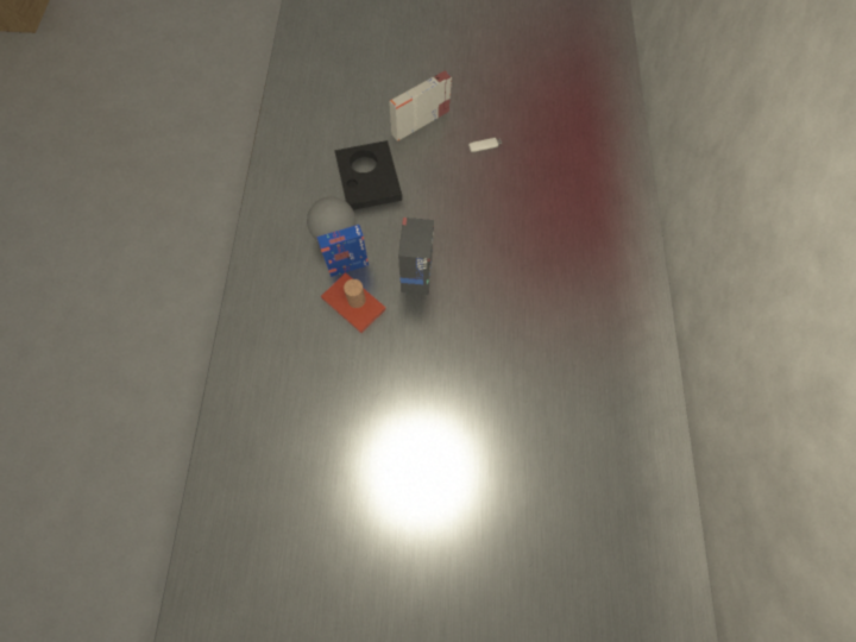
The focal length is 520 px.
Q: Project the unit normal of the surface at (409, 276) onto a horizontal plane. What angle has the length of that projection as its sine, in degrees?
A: 90
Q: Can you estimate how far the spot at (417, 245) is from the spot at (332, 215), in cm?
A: 13
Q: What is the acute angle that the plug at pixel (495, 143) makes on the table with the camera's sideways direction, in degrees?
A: 15
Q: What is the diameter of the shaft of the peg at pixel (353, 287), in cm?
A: 2
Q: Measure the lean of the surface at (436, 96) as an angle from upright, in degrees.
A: 0
